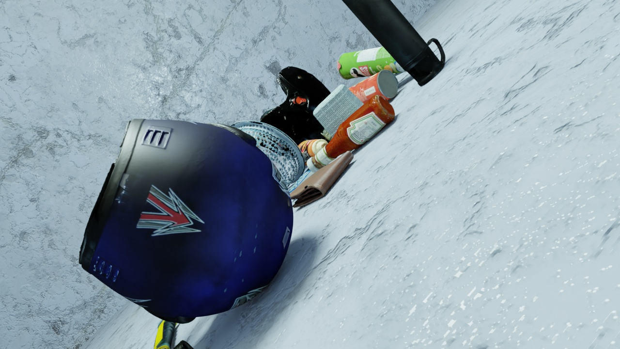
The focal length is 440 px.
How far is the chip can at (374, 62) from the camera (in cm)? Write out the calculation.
Edge pixels: (336, 67), (396, 61)
True size across the line of sight ≈ 14.8 cm
Apparent size = √((396 - 336)² + (67 - 61)²) = 60 px
Distance from the camera = focal length × true size / apparent size = 440 × 14.8 / 60 = 108.5 cm
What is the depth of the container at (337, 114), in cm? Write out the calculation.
Edge pixels: (357, 97), (322, 134)
True size across the line of sight ≈ 10.6 cm
Apparent size = √((357 - 322)² + (134 - 97)²) = 51 px
Distance from the camera = focal length × true size / apparent size = 440 × 10.6 / 51 = 91.5 cm
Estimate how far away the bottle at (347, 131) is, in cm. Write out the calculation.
Edge pixels: (308, 169), (389, 102)
True size across the line of sight ≈ 20.3 cm
Apparent size = √((389 - 308)² + (169 - 102)²) = 105 px
Distance from the camera = focal length × true size / apparent size = 440 × 20.3 / 105 = 85.1 cm
